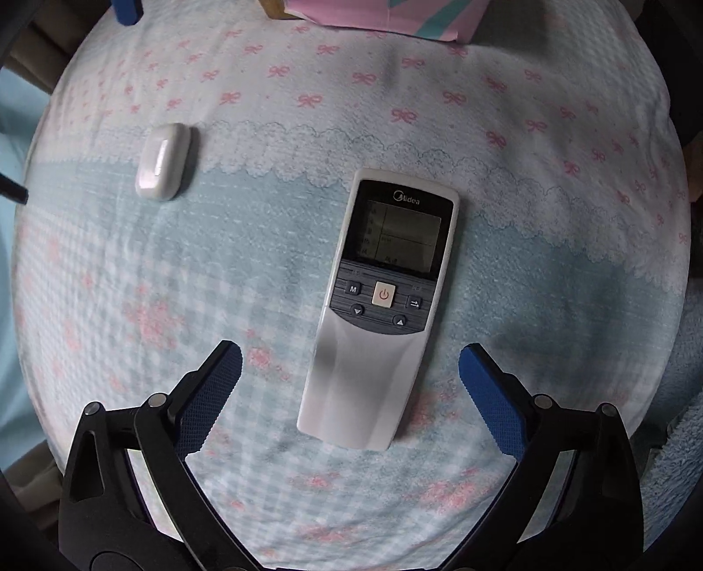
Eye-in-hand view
Straight-line distance, the surface at x=449, y=232 to the surface at x=264, y=247: 105 mm.
The image puts the surface at x=505, y=442 at a depth of 65 mm.
From the viewpoint of this photo, the surface at x=264, y=247 is 155 mm away.
The surface at x=382, y=228 lies at roughly 135 mm from the camera.
Seen from the camera, the surface at x=449, y=232 lies at a depth of 133 mm.
The surface at x=298, y=313 sits 154 mm from the camera.
Along the camera's viewing axis, the surface at x=196, y=293 is 159 mm out.
The surface at x=486, y=174 appears at a camera distance of 141 mm.
